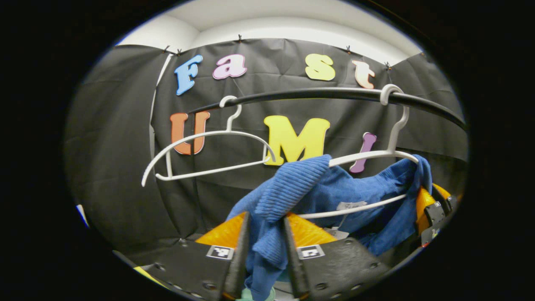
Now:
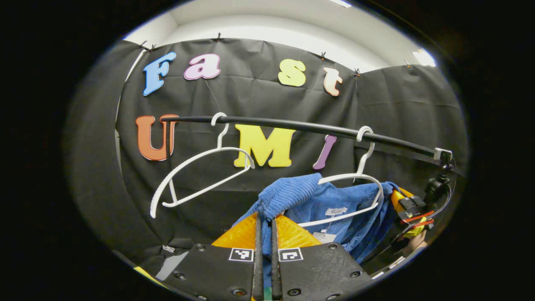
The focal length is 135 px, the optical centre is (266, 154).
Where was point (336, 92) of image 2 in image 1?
[370, 86]
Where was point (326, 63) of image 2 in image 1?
[354, 56]
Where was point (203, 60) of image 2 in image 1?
[229, 60]
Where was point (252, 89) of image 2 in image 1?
[280, 85]
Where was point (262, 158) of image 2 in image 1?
[292, 157]
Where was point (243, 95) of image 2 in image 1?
[272, 91]
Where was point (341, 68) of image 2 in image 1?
[371, 62]
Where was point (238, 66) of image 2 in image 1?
[264, 63]
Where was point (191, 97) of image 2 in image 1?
[221, 95]
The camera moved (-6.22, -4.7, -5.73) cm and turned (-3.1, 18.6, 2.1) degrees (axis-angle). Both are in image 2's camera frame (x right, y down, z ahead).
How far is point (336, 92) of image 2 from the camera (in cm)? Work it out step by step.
Match in image 1: (370, 86)
Lens distortion: too large to triangulate
Depth ~ 73.9 cm
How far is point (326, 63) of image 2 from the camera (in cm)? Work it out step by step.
Match in image 1: (354, 56)
Lens distortion: too large to triangulate
Depth ~ 68.1 cm
